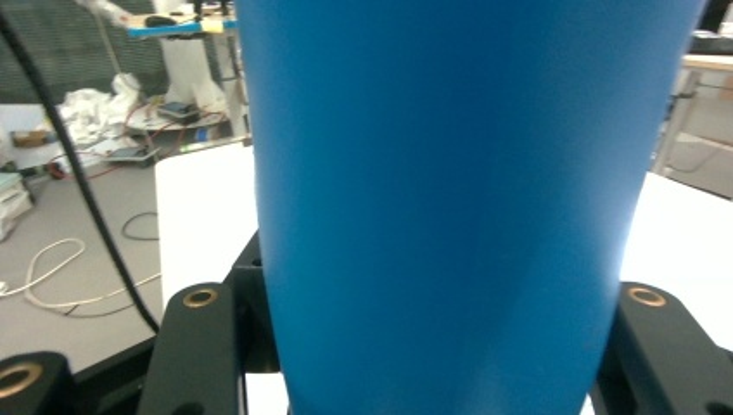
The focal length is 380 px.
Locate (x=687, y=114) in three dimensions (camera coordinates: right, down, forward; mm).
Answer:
(1209, -347, 1405)

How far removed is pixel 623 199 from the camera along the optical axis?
50 millimetres

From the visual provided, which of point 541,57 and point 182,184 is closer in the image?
point 541,57

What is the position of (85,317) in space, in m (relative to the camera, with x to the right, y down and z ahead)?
(-1.244, 0.489, 1.655)

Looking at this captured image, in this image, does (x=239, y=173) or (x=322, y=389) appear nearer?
(x=322, y=389)

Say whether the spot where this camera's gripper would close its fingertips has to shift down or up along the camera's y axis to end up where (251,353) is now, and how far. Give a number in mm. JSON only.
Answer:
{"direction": "down", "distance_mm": 25}

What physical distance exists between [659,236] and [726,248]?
0.047 metres

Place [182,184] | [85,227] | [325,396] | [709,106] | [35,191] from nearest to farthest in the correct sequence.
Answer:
[325,396] < [182,184] < [709,106] < [85,227] < [35,191]

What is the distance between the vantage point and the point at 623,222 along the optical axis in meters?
0.052

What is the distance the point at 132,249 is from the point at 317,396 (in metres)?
2.046

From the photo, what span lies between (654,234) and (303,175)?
0.406 metres

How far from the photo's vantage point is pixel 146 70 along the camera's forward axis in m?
3.231

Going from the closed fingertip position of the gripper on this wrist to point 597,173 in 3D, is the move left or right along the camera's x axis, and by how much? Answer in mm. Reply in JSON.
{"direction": "right", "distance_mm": 19}

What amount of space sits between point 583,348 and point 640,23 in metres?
0.048

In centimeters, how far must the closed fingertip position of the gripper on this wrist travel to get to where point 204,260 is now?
30.7

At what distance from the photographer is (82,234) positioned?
2.312 metres

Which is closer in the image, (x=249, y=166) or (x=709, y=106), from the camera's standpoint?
(x=249, y=166)

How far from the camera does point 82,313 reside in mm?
1679

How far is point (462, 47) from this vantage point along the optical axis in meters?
0.038

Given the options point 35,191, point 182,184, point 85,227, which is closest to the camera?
point 182,184

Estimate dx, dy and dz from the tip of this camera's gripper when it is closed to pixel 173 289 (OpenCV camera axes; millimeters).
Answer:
(-180, 67, 221)

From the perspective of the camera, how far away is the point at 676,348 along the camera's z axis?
61 millimetres

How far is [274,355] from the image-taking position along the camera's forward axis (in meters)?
0.079

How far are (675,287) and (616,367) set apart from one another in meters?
0.298

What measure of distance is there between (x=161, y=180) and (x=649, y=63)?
1.911ft

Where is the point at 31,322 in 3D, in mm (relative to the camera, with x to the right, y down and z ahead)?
(-1491, 515, 1668)

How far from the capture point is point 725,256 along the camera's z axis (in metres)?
0.315
